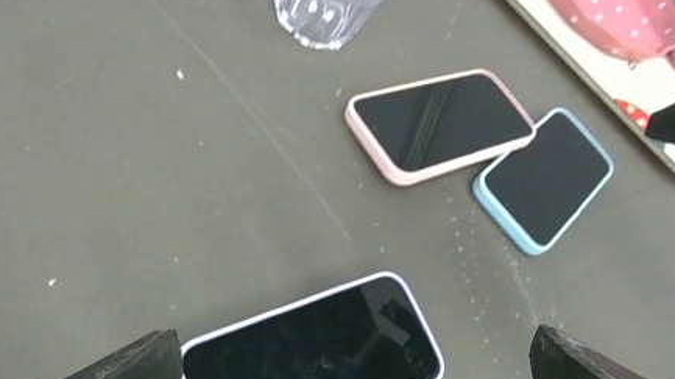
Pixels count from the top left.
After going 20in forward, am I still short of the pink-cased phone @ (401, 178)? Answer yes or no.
no

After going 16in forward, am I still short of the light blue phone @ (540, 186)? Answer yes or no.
no

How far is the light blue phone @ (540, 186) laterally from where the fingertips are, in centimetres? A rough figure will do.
14cm right.

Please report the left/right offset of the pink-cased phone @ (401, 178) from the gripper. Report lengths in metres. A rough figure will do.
Should be 0.03m right.

